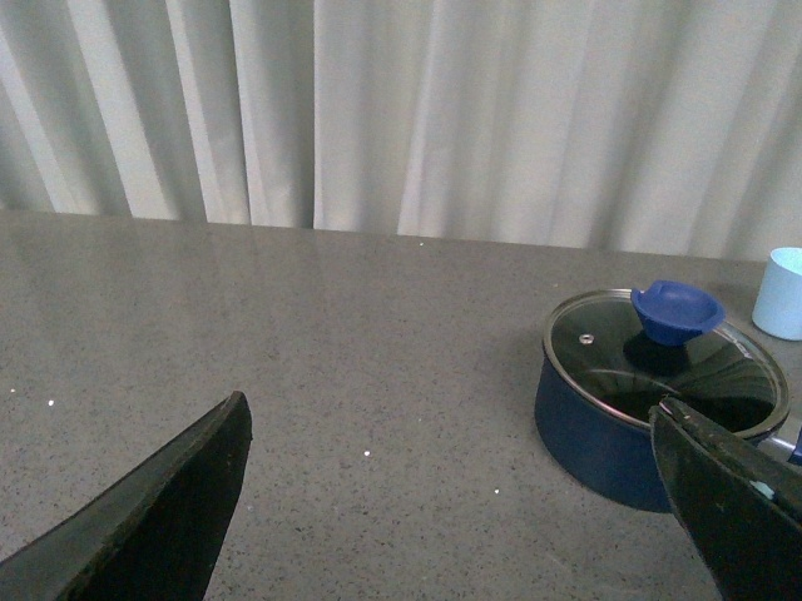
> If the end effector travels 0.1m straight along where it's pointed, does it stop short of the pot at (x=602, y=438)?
yes
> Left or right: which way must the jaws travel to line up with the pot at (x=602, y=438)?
right
